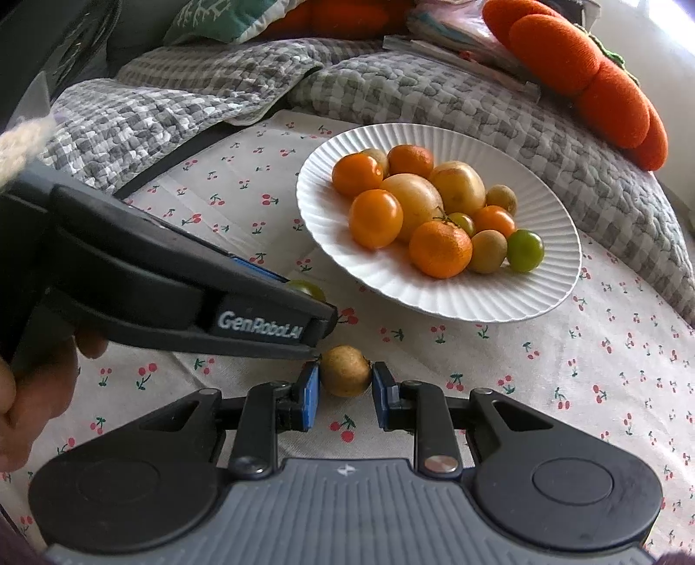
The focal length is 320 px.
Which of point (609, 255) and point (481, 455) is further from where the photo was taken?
point (609, 255)

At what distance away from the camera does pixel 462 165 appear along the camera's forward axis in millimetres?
213

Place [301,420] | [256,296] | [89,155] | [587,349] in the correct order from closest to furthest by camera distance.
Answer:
[256,296], [301,420], [587,349], [89,155]

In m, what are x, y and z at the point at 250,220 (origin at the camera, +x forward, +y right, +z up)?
(0.239, -0.074, 0.058)

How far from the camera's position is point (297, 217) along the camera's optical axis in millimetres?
243

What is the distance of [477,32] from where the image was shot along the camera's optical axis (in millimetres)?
373

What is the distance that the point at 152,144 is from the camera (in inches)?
9.77

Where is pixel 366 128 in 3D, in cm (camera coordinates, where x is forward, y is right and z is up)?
(25.3, 1.8, 14.4)

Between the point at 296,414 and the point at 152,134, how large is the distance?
30.7 centimetres

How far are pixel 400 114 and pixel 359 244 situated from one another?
20.9cm

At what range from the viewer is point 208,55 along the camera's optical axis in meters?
0.372

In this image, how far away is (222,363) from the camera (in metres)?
0.171

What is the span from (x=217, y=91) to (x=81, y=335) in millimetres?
387

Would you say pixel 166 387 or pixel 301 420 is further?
pixel 166 387

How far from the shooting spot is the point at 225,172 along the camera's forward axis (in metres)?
0.275

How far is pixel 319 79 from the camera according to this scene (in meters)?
0.326

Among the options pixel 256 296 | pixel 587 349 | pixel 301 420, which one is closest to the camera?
pixel 256 296

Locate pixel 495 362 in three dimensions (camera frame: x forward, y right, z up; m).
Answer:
(0.181, 0.092, -0.041)

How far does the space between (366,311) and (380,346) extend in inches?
0.97

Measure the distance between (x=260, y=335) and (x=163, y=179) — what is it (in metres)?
0.279

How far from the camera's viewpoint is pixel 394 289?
16.0 centimetres
